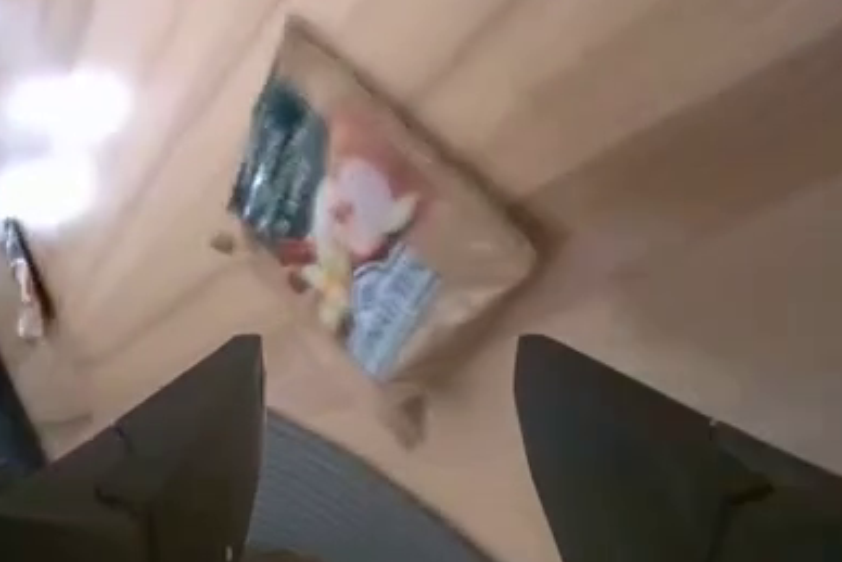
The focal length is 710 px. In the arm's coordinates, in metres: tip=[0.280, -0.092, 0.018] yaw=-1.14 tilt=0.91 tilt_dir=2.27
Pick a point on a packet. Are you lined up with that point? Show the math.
Packet: pixel (391, 248)
Where the gripper would land if lowered vertically: (511, 298)
Offset right in the image ~ -0.023 m
Offset up in the image ~ 0.002 m
Image right, in the arm's axes = (cos(yaw), sin(yaw)) = (cos(-1.14), sin(-1.14)) = (0.418, -0.909)
Image up, in the arm's axes = (-sin(yaw), cos(yaw)) = (0.909, 0.418)
Move = offset right * image right + offset up * image up = -0.023 * (0.418, -0.909) + 0.002 * (0.909, 0.418) = (-0.008, 0.022) m
Target = tip + move = (0.280, -0.092) + (-0.008, 0.022) = (0.272, -0.070) m
Distance to move = sqrt((-0.008)**2 + 0.022**2) = 0.023 m
Lined up (within 0.02 m)? 0.023 >= 0.02, so no
